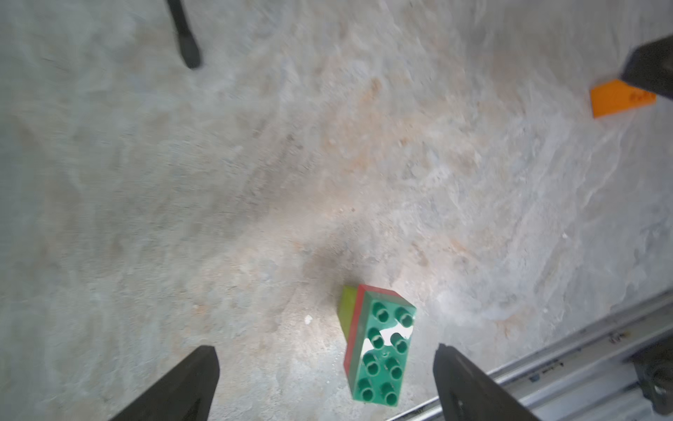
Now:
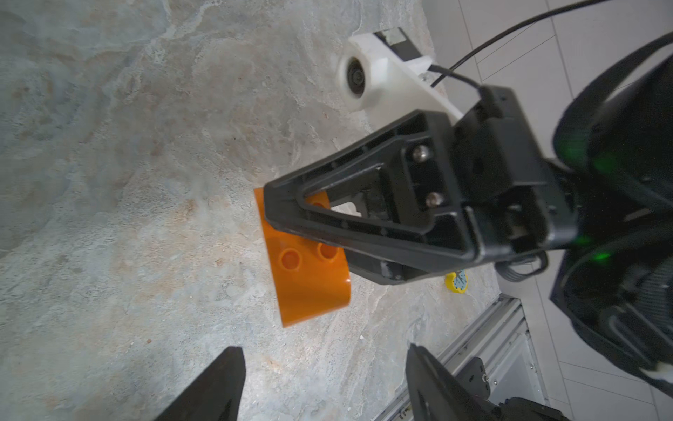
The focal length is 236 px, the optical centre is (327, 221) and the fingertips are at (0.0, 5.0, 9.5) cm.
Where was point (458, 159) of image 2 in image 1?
out of view
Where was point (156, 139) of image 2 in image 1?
[341, 20]
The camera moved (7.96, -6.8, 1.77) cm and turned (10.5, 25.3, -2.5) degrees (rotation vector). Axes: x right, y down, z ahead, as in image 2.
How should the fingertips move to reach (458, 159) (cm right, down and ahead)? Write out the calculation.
Same point in image 1: out of view, so can't triangulate
Estimated depth ≈ 10.6 cm
Right of the camera ≈ 5.9 cm
Down from the camera ≈ -2.6 cm
From the fingertips = (right, down, depth) − fingertips = (5.9, -2.6, 10.6) − (0.0, 5.0, 9.5) = (5.9, -7.6, 1.1) cm
If I closed now, would that point be between the fingertips? no
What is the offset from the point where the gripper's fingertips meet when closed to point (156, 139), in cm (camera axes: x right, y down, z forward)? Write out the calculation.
Same point in image 1: (341, 20)
Lens distortion: small
Without the rotation = (341, 20) rotated by (-10.5, -25.3, 2.5) degrees = (245, 74)
Parallax in x = 245 − 156 = 89 px
Pixels from centre = 245 − 327 = -82 px
Depth = (focal length × move right − pixels from centre × move ahead) ÷ parallax = (236 × 7.96 − (-82) × 1.77) ÷ 89 = (1878.56 − (-145.14)) ÷ 89 = 2023.7 ÷ 89 = 22.7 cm
Right of the camera ≈ -16.4 cm
Down from the camera ≈ -7.5 cm
From the fingertips = (right, down, depth) − fingertips = (-16.4, -7.5, 22.7) − (0.0, 5.0, 9.5) = (-16.4, -12.5, 13.2) cm
If I closed now, would that point be between the fingertips? no
